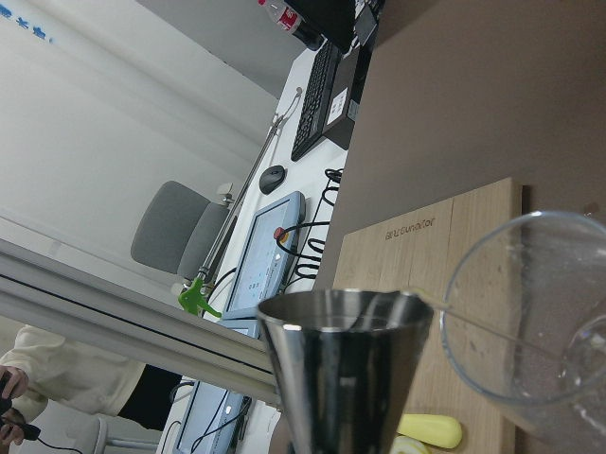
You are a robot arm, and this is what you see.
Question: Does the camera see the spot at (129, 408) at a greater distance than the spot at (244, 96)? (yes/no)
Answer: no

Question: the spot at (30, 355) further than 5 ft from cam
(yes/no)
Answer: no

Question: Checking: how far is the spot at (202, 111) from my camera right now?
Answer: 8.1 ft

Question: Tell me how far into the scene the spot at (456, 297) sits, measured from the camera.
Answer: 0.5 ft

